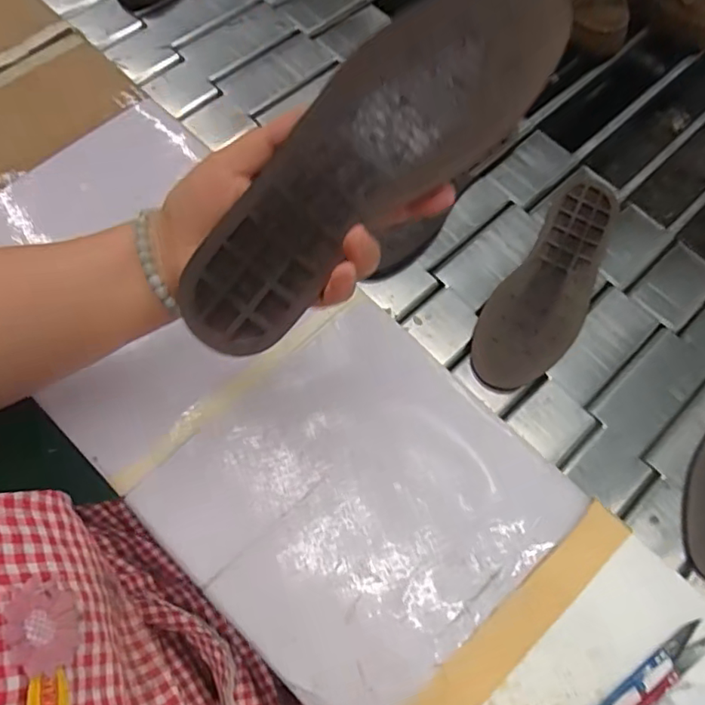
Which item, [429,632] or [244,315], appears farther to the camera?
[429,632]

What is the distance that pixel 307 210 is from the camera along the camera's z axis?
0.311m

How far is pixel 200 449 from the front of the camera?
1.339ft

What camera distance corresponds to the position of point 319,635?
37.1cm

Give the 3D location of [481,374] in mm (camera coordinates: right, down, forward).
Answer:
(118, 20, 506)

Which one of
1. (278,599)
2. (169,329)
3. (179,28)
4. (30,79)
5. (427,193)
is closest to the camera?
(427,193)

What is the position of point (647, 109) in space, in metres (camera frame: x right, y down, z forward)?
(0.441, -0.362, 0.857)

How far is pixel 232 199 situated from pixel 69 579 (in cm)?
20.9

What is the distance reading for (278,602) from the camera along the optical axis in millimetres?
380

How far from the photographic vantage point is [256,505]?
39.9cm

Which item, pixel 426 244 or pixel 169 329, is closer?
pixel 169 329

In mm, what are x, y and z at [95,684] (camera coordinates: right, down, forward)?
(-118, 153, 247)

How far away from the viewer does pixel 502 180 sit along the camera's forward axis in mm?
594

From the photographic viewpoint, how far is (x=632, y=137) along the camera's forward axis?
0.859m

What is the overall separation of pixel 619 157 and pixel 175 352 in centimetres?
72.9

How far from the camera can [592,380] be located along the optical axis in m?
0.510

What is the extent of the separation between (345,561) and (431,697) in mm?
103

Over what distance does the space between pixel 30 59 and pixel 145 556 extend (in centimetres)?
47.2

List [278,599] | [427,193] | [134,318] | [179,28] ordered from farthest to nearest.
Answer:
[179,28] → [278,599] → [134,318] → [427,193]

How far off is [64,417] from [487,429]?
1.067 ft

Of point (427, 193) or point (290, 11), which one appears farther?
point (290, 11)

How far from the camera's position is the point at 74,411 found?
420mm

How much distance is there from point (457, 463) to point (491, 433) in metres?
0.043
